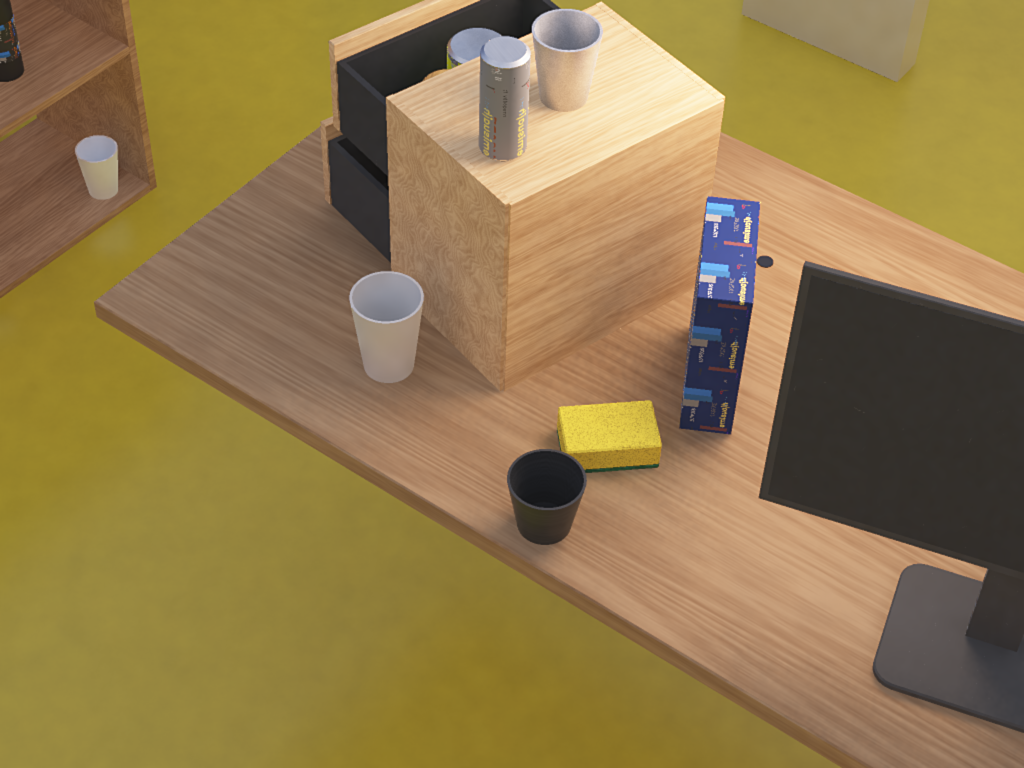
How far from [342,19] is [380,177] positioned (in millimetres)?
1562

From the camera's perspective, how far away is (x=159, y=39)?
3.839 metres

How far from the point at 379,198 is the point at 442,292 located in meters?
0.157

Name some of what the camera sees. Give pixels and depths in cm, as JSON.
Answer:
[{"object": "box", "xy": [720, 314], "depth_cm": 203.6}, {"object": "sponge", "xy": [610, 436], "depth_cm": 211.7}]

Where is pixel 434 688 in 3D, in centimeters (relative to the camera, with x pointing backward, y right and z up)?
(-278.7, -11.5, -45.3)

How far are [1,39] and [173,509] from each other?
0.850 metres

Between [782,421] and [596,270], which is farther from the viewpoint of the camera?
[596,270]

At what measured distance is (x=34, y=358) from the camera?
3.222 m

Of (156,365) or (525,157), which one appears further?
(156,365)

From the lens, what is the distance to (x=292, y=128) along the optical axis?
3.657 m

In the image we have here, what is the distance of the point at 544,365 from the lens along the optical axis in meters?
2.233

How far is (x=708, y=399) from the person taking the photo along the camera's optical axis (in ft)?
7.011

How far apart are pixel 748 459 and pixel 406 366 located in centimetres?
41.4

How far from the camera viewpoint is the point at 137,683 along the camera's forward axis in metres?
2.780

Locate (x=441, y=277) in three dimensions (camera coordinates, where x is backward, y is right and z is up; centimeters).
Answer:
(-220.6, -8.3, 12.5)

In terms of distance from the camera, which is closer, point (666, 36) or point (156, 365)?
point (156, 365)

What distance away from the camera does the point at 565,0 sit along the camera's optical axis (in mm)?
3966

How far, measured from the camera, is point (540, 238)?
6.788 ft
